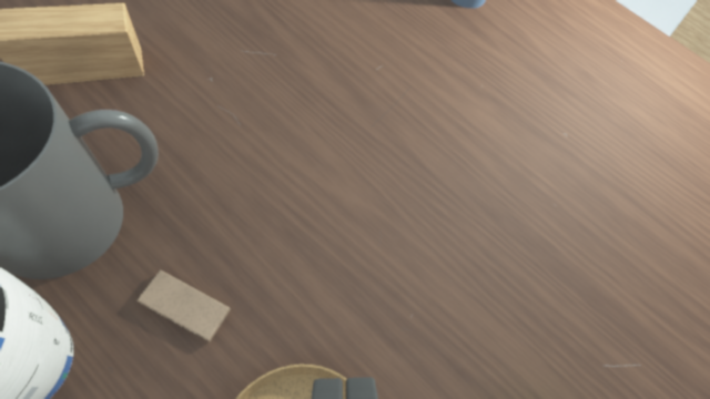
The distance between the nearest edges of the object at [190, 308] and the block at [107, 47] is 17.2 centimeters.
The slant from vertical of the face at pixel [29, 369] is 4°.
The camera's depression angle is 62°.
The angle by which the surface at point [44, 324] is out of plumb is 5°.
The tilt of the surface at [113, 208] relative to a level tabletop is 89°.
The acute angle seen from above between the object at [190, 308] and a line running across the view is 26°.
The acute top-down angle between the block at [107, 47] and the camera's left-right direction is 17°.
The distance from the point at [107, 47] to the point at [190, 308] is 20.6 centimeters.
